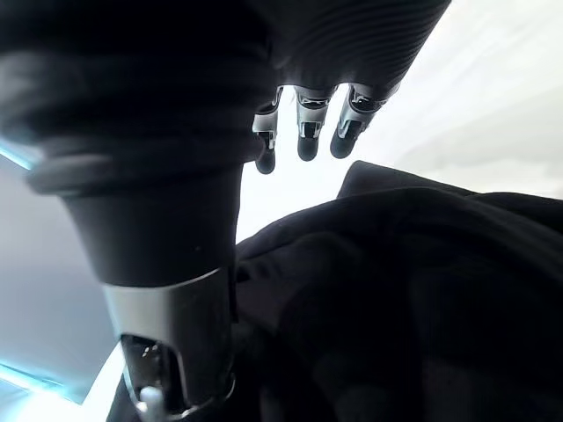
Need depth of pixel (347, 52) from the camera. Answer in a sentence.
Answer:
In this image, the depth of pixel (347, 52) is roughly 7.1 centimeters.
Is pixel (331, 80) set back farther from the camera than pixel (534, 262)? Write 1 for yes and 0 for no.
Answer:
0
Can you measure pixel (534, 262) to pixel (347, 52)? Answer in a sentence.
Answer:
The straight-line distance between pixel (534, 262) and pixel (347, 52) is 11.4 centimeters.
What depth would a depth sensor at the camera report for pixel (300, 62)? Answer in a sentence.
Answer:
The camera is separated from pixel (300, 62) by 7.3 centimeters.
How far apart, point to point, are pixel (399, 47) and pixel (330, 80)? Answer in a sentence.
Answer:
The segment joining pixel (399, 47) and pixel (330, 80) has a length of 2.1 centimeters.
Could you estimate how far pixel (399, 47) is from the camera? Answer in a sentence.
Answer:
In this image, the depth of pixel (399, 47) is roughly 7.1 centimeters.
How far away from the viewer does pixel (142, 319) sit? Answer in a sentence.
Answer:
The depth of pixel (142, 319) is 6.5 centimeters.
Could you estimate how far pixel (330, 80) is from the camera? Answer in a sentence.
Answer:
Pixel (330, 80) has a depth from the camera of 8.6 centimeters.
